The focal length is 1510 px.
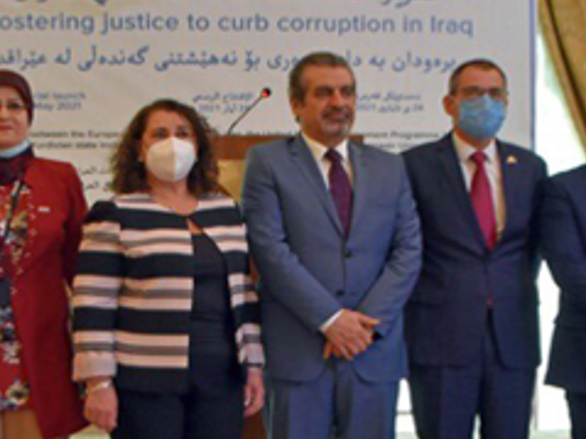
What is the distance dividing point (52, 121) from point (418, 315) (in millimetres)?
3155

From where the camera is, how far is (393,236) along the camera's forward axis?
404 cm

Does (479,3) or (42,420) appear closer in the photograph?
(42,420)

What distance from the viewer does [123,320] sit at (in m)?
3.75

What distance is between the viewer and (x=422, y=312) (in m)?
4.09

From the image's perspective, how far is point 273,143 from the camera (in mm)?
4100

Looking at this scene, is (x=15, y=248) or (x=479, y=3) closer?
(x=15, y=248)

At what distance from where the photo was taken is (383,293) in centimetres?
396

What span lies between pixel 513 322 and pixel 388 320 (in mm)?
358

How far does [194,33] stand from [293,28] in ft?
1.48

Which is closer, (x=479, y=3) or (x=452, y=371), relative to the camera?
(x=452, y=371)

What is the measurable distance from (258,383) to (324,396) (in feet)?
0.75

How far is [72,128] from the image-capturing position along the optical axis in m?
6.83

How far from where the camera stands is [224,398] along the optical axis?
380 cm

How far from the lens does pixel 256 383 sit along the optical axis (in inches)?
151

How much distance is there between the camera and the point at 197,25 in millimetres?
6942

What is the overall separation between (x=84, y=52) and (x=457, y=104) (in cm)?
310

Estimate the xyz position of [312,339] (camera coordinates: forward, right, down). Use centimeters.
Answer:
(395, 5, 32)

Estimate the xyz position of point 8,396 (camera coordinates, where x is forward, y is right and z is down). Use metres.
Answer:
(3.77, -0.72, 0.45)

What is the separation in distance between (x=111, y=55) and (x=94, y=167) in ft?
1.72

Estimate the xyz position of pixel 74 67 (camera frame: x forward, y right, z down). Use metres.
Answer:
(6.87, -1.00, -0.69)
